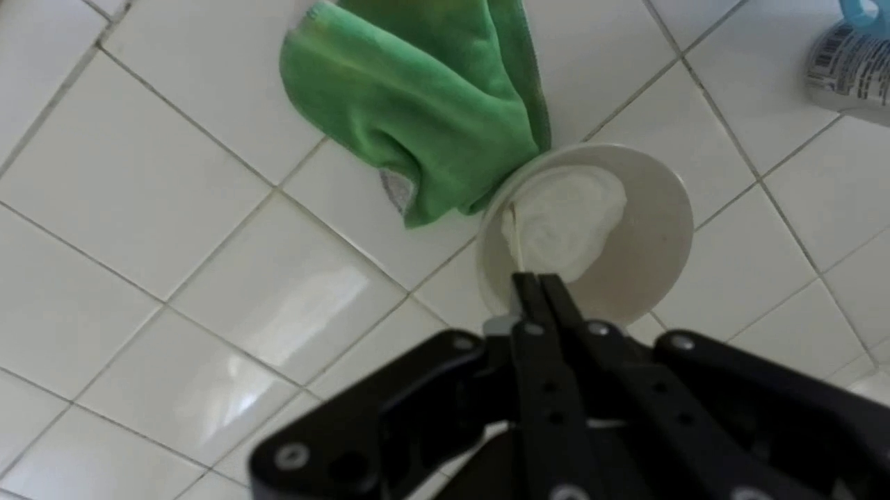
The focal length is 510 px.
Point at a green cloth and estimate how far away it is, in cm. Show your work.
Pixel: (424, 104)
Edge pixels: (315, 125), (539, 77)
Apparent size = sqrt((539 - 315)^2 + (125 - 77)^2) = 229 px
Actual size: about 12.8 cm
Depth = focal length * actual size / apparent size = 510 * 12.8 / 229 = 28.5 cm
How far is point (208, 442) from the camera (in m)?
0.396
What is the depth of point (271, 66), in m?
0.273
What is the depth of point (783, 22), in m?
0.297
